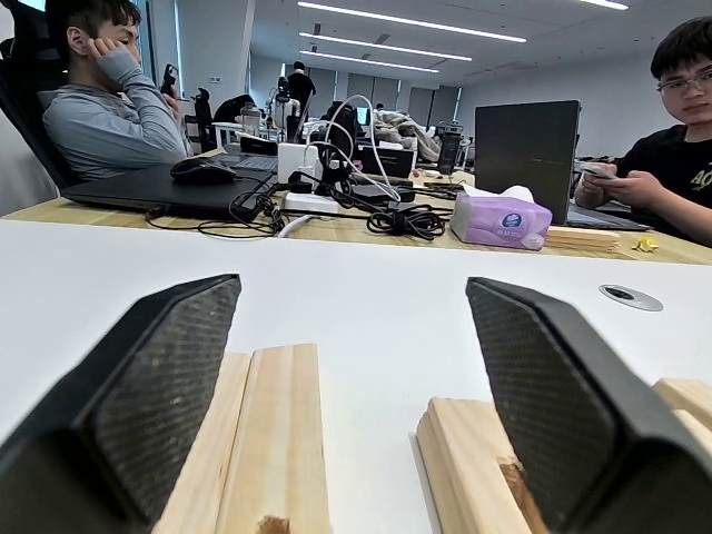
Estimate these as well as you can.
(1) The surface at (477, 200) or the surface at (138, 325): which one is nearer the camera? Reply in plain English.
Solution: Out of the surface at (477, 200) and the surface at (138, 325), closest to the camera is the surface at (138, 325).
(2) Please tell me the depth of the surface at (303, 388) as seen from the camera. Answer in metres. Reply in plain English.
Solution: The range from the camera to the surface at (303, 388) is 0.170 m.
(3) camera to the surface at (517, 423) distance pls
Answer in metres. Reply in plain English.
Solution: The surface at (517, 423) has a depth from the camera of 0.071 m.
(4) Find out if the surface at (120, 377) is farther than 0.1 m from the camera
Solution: no
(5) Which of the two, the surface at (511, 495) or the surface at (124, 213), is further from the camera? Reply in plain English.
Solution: Between the surface at (511, 495) and the surface at (124, 213), the greater distance from the camera belongs to the surface at (124, 213).
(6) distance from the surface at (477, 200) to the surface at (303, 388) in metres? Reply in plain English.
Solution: In the real scene, the surface at (477, 200) and the surface at (303, 388) are separated by 0.466 m, point to point.
